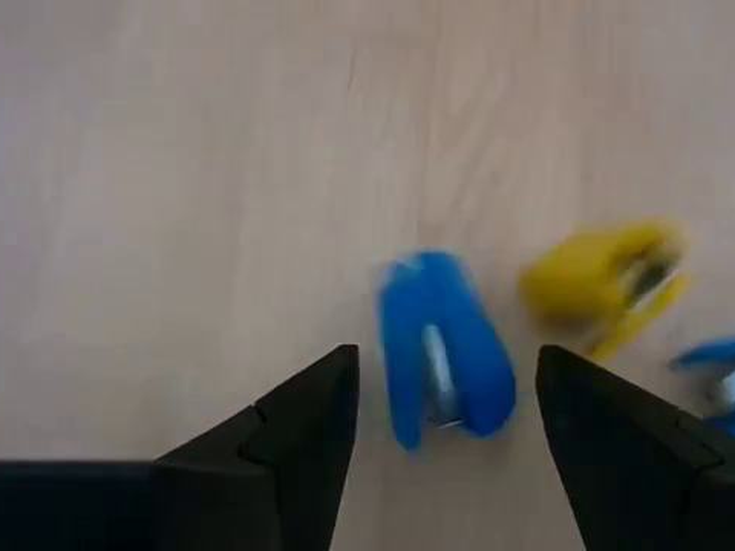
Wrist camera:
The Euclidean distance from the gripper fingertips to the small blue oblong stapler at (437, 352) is 6 mm.
